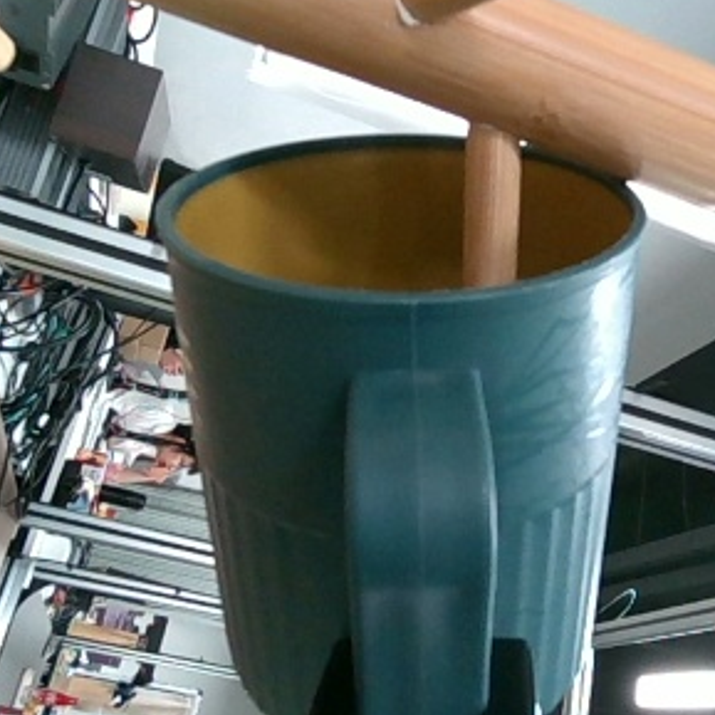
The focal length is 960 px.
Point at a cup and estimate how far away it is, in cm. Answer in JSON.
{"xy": [409, 429], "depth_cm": 12.1}
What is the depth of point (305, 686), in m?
0.162
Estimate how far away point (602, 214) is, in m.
0.174
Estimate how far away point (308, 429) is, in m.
0.134
